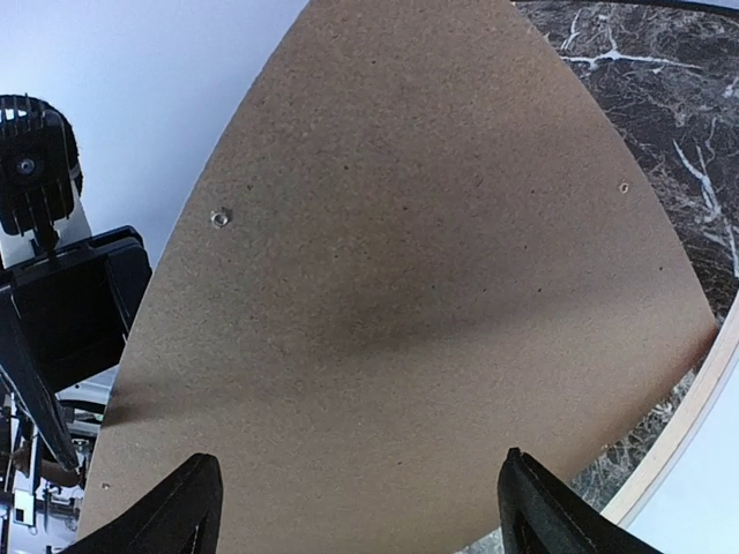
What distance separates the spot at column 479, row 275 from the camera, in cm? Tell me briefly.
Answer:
The camera is 12.2 cm from the spot at column 479, row 275.
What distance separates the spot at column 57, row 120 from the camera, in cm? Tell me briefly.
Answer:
The camera is 11.0 cm from the spot at column 57, row 120.
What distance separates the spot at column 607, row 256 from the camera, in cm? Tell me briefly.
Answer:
The camera is 13.0 cm from the spot at column 607, row 256.
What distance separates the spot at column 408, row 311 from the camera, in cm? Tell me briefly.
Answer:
The camera is 12.3 cm from the spot at column 408, row 311.
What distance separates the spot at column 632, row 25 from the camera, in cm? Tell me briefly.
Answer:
The camera is 29.3 cm from the spot at column 632, row 25.
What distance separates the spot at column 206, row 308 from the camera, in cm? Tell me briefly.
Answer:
The camera is 11.0 cm from the spot at column 206, row 308.
